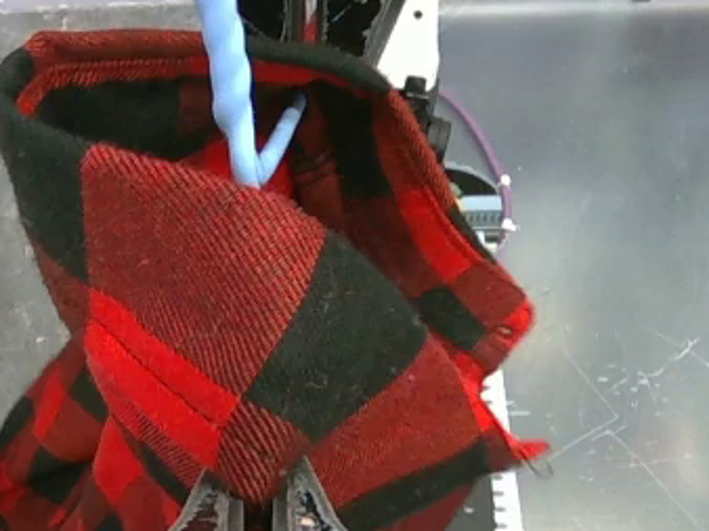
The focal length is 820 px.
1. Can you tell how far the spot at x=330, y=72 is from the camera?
181 mm or so.
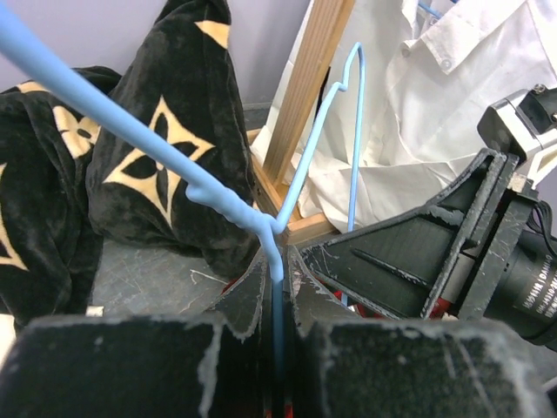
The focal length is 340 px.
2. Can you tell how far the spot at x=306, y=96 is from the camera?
435 mm or so.
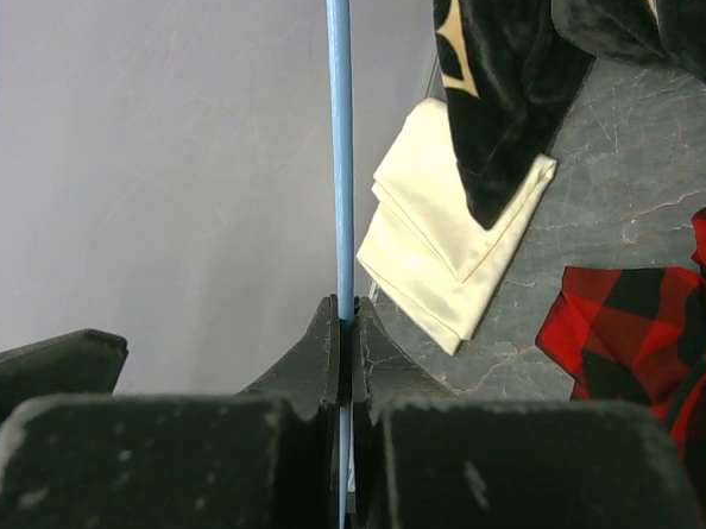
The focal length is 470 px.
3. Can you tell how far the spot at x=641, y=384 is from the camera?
307 mm or so.
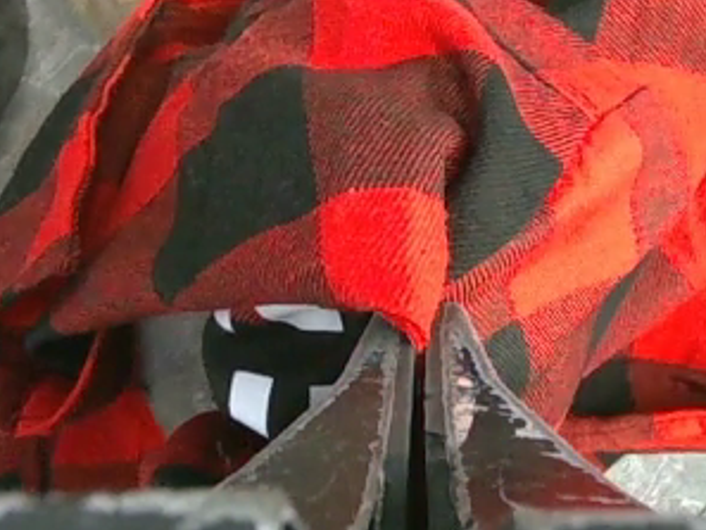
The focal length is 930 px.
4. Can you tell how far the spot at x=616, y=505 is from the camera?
73 mm or so.
